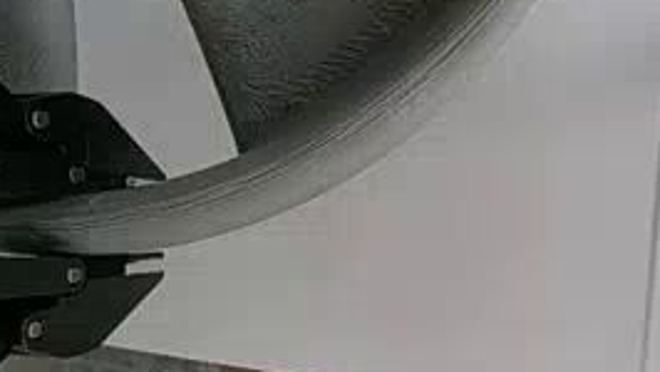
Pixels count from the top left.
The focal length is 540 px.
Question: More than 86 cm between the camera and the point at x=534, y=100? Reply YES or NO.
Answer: NO.

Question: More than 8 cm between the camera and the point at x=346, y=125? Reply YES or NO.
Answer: YES.

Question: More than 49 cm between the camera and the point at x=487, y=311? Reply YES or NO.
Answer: NO.

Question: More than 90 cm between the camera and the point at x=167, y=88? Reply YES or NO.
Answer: NO.

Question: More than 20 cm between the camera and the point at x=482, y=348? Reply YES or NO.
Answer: YES.

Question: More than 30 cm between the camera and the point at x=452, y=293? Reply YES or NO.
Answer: YES.

